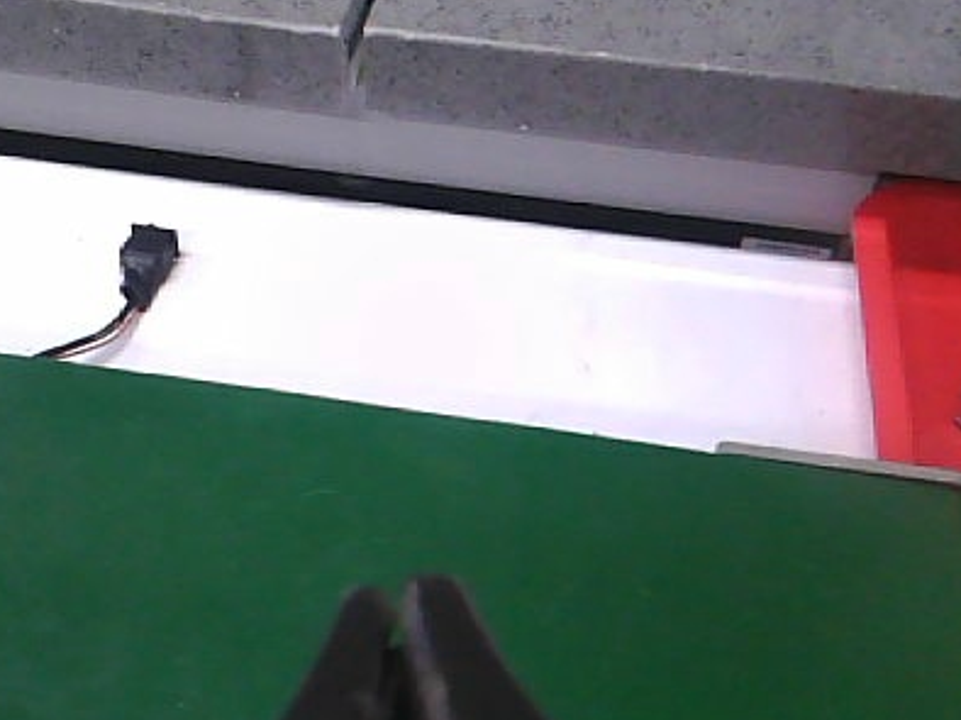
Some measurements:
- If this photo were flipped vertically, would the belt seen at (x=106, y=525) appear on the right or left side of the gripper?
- Left
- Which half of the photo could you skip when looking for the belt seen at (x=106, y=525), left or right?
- Right
